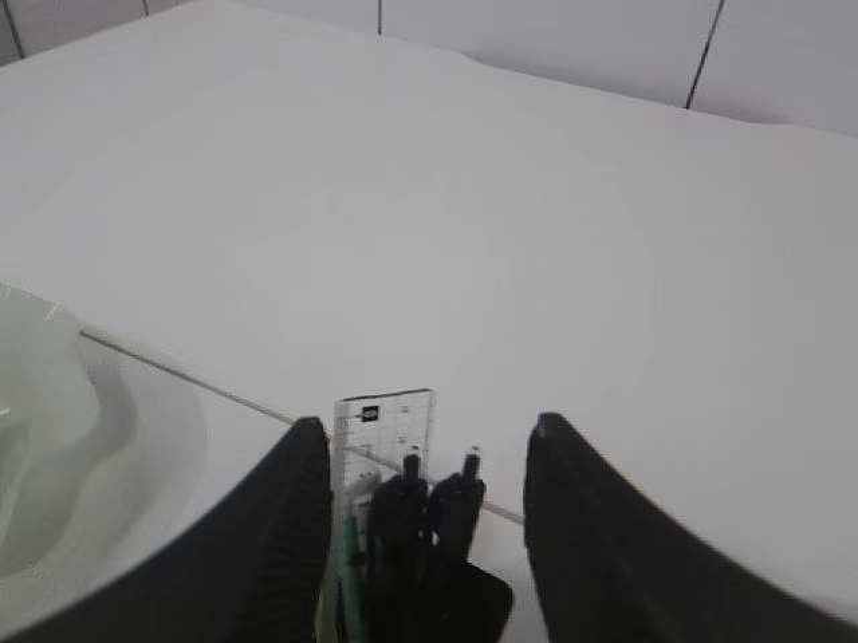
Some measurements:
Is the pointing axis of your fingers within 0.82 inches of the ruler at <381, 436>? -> no
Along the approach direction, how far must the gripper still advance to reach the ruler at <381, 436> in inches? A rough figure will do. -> 2
